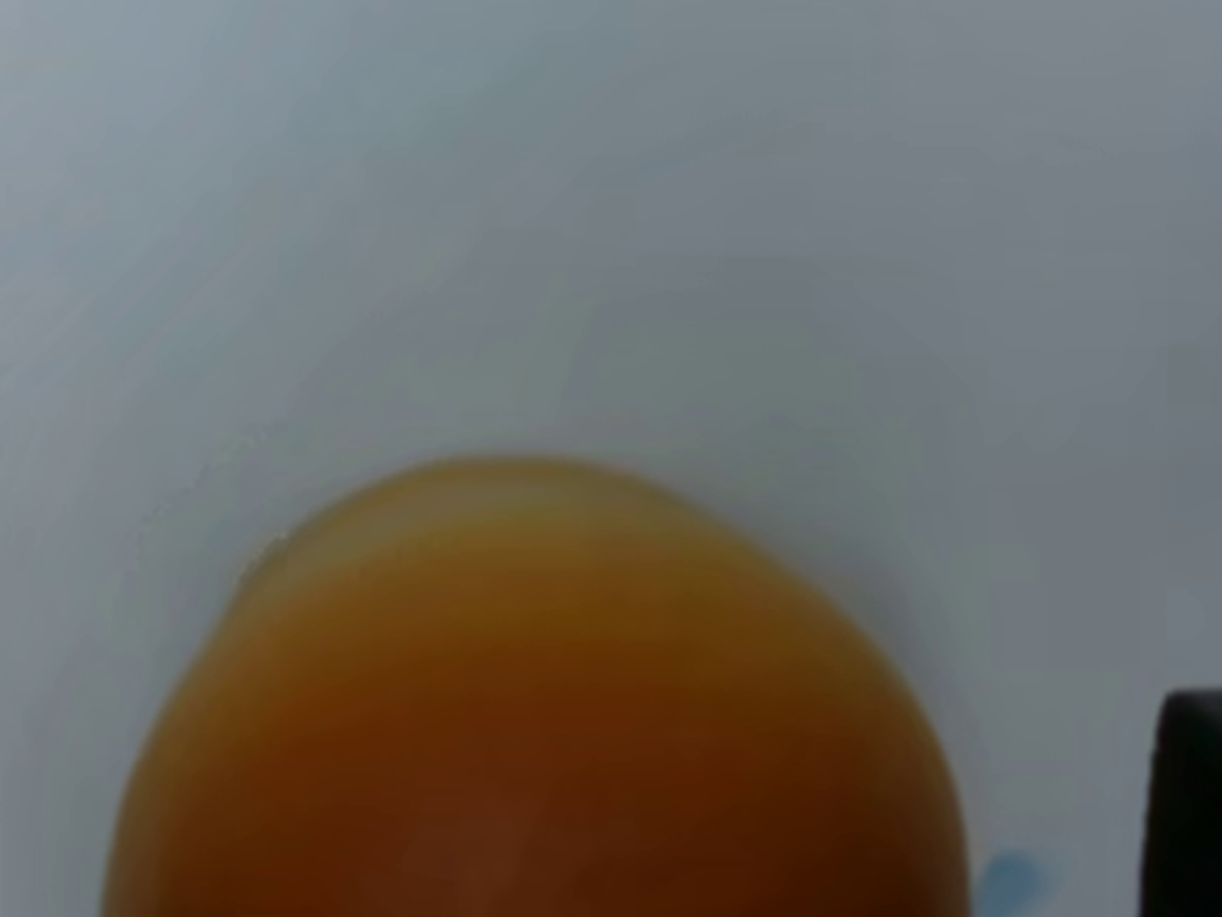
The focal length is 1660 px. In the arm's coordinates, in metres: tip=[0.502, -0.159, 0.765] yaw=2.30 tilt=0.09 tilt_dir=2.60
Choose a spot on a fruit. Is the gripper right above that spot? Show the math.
Fruit: at (527, 760)
Going straight down, the gripper lands at: (516, 799)
Error right in the picture ≈ 0.001 m
Error up in the picture ≈ 0.004 m
Picture right, in the arm's axes = (cos(yaw), sin(yaw)) = (cos(2.30), sin(2.30)) = (-0.666, 0.746)
Picture up, in the arm's axes = (-sin(yaw), cos(yaw)) = (-0.746, -0.666)
Move = error right × picture right + error up × picture up = 0.001 × (-0.666, 0.746) + 0.004 × (-0.746, -0.666) = (-0.004, -0.002) m
New position = tip + move = (0.502, -0.159) + (-0.004, -0.002) = (0.498, -0.161) m
Length of the move = √((-0.004)² + (-0.002)²) = 0.004 m
Lined up (within 0.02 m)? 0.004 < 0.02, so yes
